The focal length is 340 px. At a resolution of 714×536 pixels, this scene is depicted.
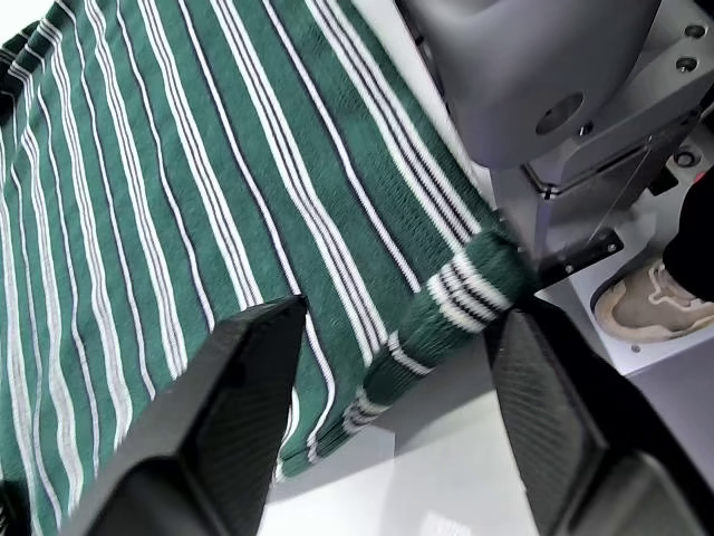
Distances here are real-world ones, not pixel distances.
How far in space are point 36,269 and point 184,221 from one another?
0.142 meters

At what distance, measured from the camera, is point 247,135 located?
16.7 cm

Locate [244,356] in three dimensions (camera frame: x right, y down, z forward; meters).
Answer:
(-0.024, 0.013, 0.064)

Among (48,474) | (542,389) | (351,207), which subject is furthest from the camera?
(48,474)

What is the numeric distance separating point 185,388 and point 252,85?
167mm

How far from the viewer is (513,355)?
2.80 inches

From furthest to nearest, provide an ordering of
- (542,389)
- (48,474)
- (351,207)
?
(48,474) → (351,207) → (542,389)

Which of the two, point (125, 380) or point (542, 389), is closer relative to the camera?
point (542, 389)

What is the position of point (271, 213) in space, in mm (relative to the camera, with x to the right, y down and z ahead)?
(-45, -33, 153)

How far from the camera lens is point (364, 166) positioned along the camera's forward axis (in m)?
0.137

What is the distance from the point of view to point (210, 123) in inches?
7.08

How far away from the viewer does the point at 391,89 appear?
0.457ft

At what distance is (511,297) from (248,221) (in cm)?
12.6

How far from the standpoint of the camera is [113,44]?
0.233m

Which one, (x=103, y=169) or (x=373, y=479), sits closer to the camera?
(x=373, y=479)

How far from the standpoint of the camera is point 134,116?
211 mm

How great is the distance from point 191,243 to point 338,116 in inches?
3.78

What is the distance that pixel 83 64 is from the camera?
247 millimetres

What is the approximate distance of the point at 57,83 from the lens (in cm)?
25.9

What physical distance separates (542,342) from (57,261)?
28.3 centimetres

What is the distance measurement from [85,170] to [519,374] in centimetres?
28.4

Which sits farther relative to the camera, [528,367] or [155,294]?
[155,294]

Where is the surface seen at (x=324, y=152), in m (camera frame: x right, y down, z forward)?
(-0.020, -0.059, 0.147)
